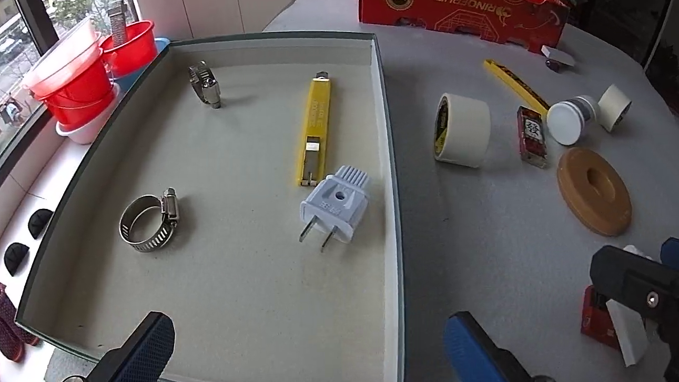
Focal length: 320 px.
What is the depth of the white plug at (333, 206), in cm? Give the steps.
Actual span: about 3.1 cm
Opposite edges: (308, 195), (360, 219)
Span in the image = sqrt((360 - 308)^2 + (219 - 195)^2) = 57 px
Depth = focal length * actual span / span in the image = 320 * 3.1 / 57 = 17.4 cm
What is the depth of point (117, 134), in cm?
21.9
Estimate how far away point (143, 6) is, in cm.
119.9
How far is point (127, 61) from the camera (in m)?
1.12
